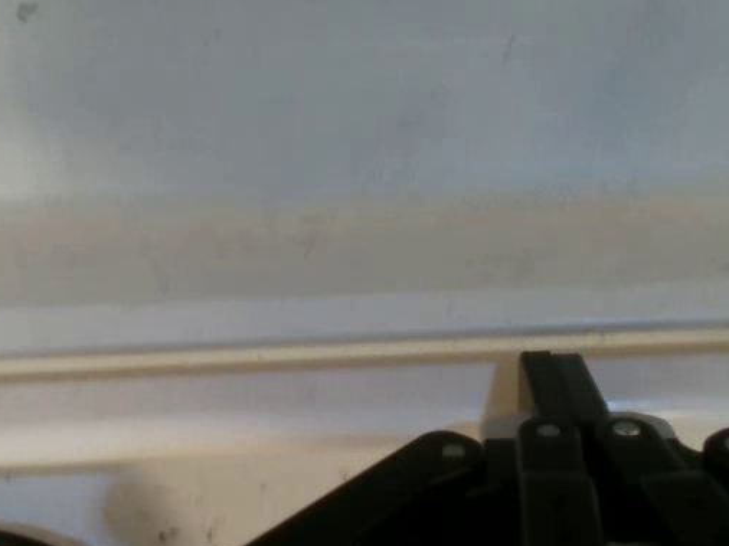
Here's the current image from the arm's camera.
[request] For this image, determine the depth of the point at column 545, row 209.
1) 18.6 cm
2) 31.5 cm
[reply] 2
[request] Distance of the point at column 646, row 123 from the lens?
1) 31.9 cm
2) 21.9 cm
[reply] 1
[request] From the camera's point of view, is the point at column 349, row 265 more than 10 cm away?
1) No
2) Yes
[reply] 2
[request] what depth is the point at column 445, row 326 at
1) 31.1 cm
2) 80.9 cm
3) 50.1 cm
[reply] 1
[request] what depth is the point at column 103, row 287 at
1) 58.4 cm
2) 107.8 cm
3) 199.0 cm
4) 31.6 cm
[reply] 4
